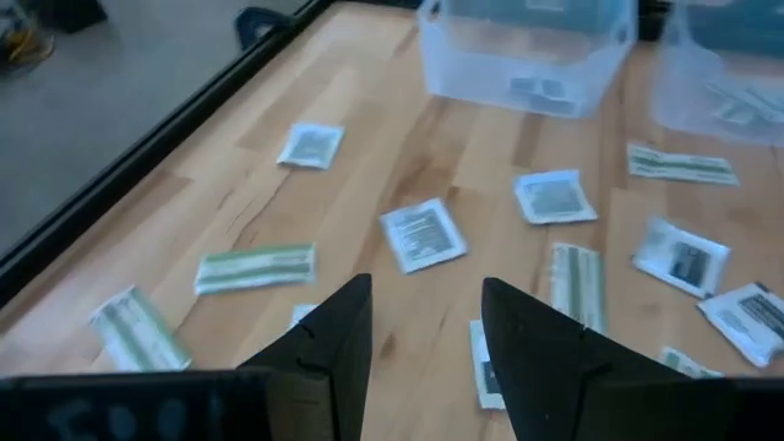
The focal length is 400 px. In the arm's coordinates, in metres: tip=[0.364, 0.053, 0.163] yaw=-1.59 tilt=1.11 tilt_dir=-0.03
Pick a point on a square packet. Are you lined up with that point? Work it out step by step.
Square packet: pixel (681, 257)
Going straight down, the gripper lands: below the image
Offset right in the image ~ 0.203 m
Offset up in the image ~ 0.120 m
Image right, in the arm's axes = (cos(yaw), sin(yaw)) = (cos(-1.59), sin(-1.59)) = (-0.019, -1.000)
Image up, in the arm's axes = (-sin(yaw), cos(yaw)) = (1.000, -0.019)
Move = offset right * image right + offset up * image up = 0.203 * (-0.019, -1.000) + 0.120 * (1.000, -0.019) = (0.116, -0.205) m
Target = tip + move = (0.364, 0.053) + (0.116, -0.205) = (0.480, -0.152) m
Distance to move = sqrt(0.116**2 + (-0.205)**2) = 0.236 m
Lined up (within 0.02 m)? 0.236 >= 0.02, so no
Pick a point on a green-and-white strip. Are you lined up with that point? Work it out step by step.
Green-and-white strip: pixel (142, 347)
Going straight down, the gripper lands: below the image
Offset right in the image ~ -0.180 m
Offset up in the image ~ 0.061 m
Image right, in the arm's axes = (cos(yaw), sin(yaw)) = (cos(-1.59), sin(-1.59)) = (-0.019, -1.000)
Image up, in the arm's axes = (-sin(yaw), cos(yaw)) = (1.000, -0.019)
Move = offset right * image right + offset up * image up = -0.180 * (-0.019, -1.000) + 0.061 * (1.000, -0.019) = (0.064, 0.179) m
Target = tip + move = (0.364, 0.053) + (0.064, 0.179) = (0.428, 0.232) m
Distance to move = sqrt(0.064**2 + 0.179**2) = 0.190 m
Lined up (within 0.02 m)? 0.190 >= 0.02, so no
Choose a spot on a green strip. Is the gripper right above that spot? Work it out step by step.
Green strip: pixel (235, 255)
Going straight down, the gripper lands: below the image
Offset right in the image ~ -0.135 m
Offset up in the image ~ 0.133 m
Image right, in the arm's axes = (cos(yaw), sin(yaw)) = (cos(-1.59), sin(-1.59)) = (-0.019, -1.000)
Image up, in the arm's axes = (-sin(yaw), cos(yaw)) = (1.000, -0.019)
Move = offset right * image right + offset up * image up = -0.135 * (-0.019, -1.000) + 0.133 * (1.000, -0.019) = (0.136, 0.132) m
Target = tip + move = (0.364, 0.053) + (0.136, 0.132) = (0.500, 0.185) m
Distance to move = sqrt(0.136**2 + 0.132**2) = 0.190 m
Lined up (within 0.02 m)? 0.190 >= 0.02, so no
